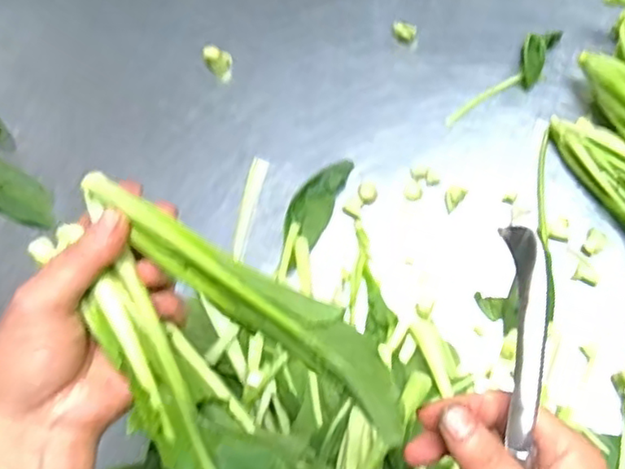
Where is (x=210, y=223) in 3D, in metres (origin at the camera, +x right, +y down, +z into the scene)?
(-0.094, -0.009, 0.651)

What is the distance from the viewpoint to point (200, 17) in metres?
0.732

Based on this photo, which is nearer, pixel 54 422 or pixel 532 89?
pixel 54 422

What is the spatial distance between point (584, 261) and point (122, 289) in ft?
1.384

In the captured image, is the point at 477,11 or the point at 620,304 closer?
the point at 620,304

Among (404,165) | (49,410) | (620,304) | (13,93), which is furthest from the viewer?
(13,93)

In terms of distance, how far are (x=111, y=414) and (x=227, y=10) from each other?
19.77 inches

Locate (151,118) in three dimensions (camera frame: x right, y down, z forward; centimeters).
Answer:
(-15.9, -11.9, 71.1)

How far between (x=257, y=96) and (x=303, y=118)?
5.6cm

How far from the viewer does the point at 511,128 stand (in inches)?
24.85

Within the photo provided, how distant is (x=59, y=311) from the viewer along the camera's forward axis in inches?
13.66

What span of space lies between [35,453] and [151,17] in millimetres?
524

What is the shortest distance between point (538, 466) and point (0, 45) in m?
0.722

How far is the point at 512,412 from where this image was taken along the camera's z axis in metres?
0.282

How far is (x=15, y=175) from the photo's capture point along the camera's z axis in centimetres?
70.6

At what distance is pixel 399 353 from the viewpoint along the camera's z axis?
54.4 cm

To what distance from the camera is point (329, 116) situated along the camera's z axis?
0.676 metres

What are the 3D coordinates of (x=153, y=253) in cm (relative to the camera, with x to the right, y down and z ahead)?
(-8.0, 1.1, 35.3)

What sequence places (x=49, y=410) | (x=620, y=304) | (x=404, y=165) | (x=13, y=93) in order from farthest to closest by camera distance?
(x=13, y=93) → (x=404, y=165) → (x=620, y=304) → (x=49, y=410)

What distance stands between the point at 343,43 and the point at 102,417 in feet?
1.572

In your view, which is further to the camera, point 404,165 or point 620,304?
point 404,165

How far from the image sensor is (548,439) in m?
0.282

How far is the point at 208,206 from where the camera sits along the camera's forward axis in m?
0.659
